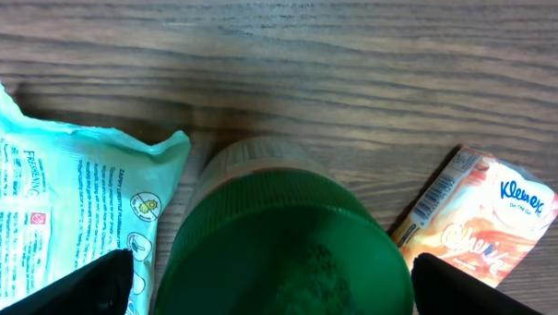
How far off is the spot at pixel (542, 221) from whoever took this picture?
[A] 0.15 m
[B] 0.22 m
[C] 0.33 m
[A]
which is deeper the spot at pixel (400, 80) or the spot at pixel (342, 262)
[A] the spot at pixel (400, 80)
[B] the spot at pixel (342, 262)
[A]
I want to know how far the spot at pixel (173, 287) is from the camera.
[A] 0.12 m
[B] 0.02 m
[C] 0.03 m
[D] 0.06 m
[D]
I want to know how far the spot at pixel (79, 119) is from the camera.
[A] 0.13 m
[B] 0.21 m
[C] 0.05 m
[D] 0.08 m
[A]
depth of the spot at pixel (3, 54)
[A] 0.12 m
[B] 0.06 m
[A]
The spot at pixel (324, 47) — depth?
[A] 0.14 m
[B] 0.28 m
[A]
